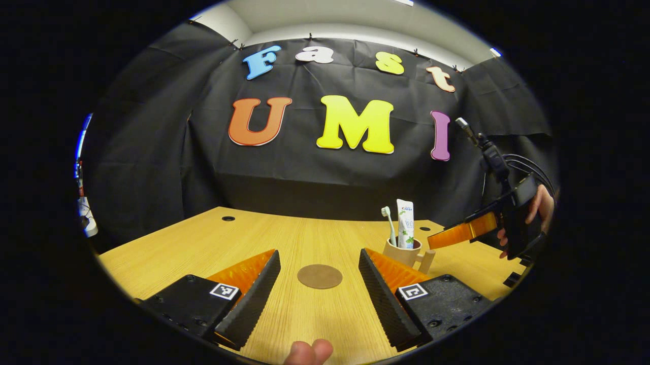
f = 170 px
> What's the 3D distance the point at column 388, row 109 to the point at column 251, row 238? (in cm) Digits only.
84.3
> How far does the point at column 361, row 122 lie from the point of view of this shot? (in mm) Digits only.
671
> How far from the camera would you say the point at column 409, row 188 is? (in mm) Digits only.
707
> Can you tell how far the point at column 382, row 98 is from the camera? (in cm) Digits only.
66.2
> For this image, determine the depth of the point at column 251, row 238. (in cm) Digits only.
42.8
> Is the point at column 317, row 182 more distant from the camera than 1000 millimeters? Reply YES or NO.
NO.
